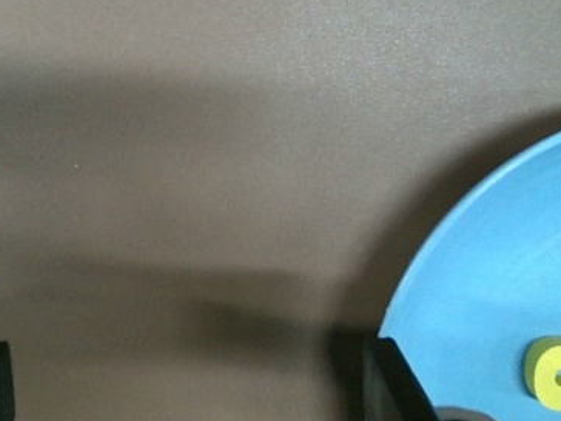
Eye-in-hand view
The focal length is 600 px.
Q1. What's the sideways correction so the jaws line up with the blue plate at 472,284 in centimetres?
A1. 9.2 cm to the right

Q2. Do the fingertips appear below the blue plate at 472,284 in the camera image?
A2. yes

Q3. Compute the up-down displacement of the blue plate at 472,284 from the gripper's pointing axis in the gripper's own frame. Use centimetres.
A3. 0.5 cm up

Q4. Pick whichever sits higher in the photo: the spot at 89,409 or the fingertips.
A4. the fingertips

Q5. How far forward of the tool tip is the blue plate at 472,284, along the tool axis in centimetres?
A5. 3.3 cm

